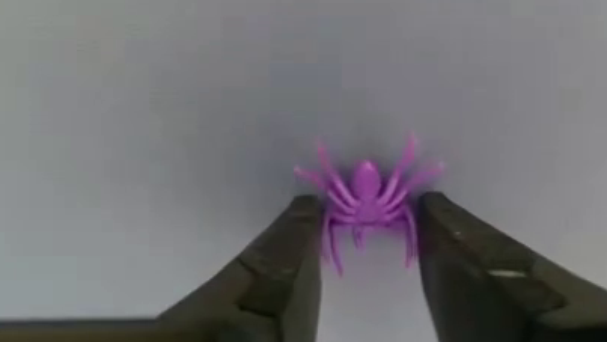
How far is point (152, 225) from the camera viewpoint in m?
0.104

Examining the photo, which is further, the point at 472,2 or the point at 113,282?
the point at 113,282

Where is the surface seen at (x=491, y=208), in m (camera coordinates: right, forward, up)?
(0.040, 0.103, -0.008)

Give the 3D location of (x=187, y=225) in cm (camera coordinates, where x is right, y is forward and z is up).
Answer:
(-2.4, 10.4, -1.1)

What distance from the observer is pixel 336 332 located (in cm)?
11.7

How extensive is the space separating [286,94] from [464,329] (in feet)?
0.167

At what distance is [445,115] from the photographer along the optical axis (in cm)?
9.4

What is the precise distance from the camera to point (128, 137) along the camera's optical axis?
96mm

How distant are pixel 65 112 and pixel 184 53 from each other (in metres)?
0.026

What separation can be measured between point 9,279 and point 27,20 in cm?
5.8

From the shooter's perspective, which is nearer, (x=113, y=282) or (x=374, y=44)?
(x=374, y=44)

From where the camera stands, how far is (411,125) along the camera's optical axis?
0.312ft

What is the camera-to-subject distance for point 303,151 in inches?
3.83

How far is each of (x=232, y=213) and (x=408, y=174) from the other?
0.037 meters

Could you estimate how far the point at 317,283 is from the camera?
0.095 meters

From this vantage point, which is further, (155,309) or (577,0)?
(155,309)

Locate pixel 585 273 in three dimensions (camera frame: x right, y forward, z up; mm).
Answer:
(64, 111, -23)

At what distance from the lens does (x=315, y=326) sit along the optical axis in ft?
0.316

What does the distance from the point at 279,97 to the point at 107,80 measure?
3.2 centimetres

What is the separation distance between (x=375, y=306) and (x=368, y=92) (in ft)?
0.167

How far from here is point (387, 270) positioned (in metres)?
0.110
